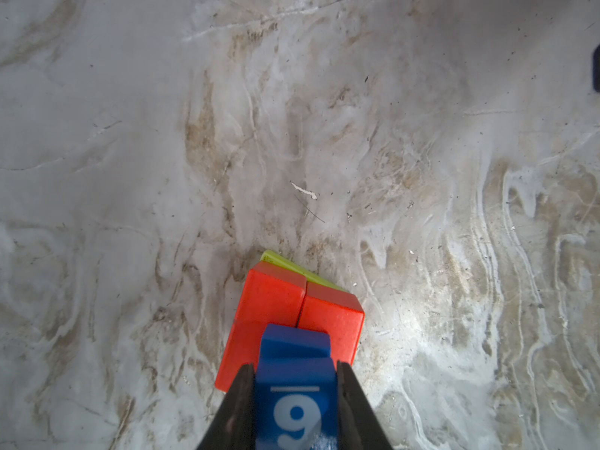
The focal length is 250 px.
- What distance is the spot at [585, 362] from the camera at? In cm, please. Number only.
= 15.6
- What's the distance between the spot at [585, 362] and the spot at [260, 105]? In cm, please. Number only.
= 25.5
- What depth does the camera see the spot at [495, 51] at? In cm, please. Number only.
= 15.6
- Please report the distance between the lens and the spot at [326, 18]. In cm, please. Number only.
= 16.1
- Quick one: depth of the spot at [150, 64]? In cm, please. Number only.
= 16.8
